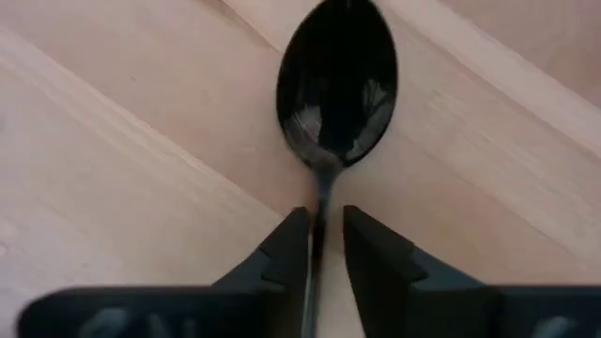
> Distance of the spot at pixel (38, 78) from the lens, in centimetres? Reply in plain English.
The spot at pixel (38, 78) appears at a camera distance of 9.7 centimetres.
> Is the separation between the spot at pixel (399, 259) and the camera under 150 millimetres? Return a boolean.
true
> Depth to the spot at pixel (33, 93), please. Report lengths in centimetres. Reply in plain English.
The spot at pixel (33, 93) is at a depth of 9.8 centimetres.
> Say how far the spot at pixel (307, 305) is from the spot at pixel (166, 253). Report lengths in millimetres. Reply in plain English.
The direct distance between the spot at pixel (307, 305) and the spot at pixel (166, 253) works out to 48 millimetres.
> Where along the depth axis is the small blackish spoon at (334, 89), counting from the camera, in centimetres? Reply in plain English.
The range from the camera to the small blackish spoon at (334, 89) is 8.3 centimetres.
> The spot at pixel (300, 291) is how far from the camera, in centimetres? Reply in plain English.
The distance between the lens and the spot at pixel (300, 291) is 7.2 centimetres.
